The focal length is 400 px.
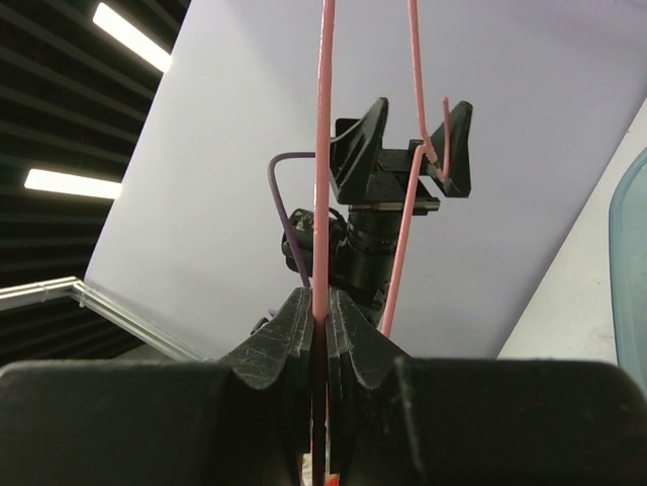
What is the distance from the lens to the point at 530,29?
2.491 feet

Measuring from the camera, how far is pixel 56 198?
7.682ft

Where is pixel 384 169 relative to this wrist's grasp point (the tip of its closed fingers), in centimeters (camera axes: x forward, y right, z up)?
(22.5, 6.2, 8.6)

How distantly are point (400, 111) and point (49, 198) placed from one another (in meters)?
2.296

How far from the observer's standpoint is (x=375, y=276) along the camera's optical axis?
1.341 ft

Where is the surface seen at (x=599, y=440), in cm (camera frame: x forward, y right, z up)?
(2.9, 2.0, -1.5)

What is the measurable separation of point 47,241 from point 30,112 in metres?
0.789

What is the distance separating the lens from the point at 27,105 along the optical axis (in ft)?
6.066

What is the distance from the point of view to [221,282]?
87.8 cm

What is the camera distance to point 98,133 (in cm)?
233.8

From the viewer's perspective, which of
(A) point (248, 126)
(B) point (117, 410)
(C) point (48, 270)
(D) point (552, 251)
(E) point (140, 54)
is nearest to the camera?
(B) point (117, 410)

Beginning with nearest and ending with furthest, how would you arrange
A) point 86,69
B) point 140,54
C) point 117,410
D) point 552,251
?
point 117,410
point 552,251
point 86,69
point 140,54

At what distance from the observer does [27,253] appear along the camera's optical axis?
2.337 m

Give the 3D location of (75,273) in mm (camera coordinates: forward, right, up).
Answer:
(2693, -1680, -220)

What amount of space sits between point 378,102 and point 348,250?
6.41 inches

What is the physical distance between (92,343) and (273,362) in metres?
3.615

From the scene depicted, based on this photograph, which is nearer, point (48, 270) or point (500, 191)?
point (500, 191)

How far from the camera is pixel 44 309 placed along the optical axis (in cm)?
259.5

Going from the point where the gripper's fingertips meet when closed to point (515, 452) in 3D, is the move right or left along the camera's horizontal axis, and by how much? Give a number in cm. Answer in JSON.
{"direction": "right", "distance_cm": 1.7}

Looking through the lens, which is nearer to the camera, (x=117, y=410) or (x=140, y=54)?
(x=117, y=410)

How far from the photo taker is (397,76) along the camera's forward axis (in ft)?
2.623

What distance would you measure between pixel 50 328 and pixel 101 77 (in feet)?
5.579

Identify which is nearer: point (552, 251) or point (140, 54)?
point (552, 251)

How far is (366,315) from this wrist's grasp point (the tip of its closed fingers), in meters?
0.286

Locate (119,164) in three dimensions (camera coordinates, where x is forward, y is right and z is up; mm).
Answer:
(2619, -1335, 510)

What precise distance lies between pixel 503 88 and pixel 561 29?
0.148 metres

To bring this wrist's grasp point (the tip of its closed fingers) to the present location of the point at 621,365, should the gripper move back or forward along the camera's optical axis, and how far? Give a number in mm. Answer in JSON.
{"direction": "forward", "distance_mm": 158}
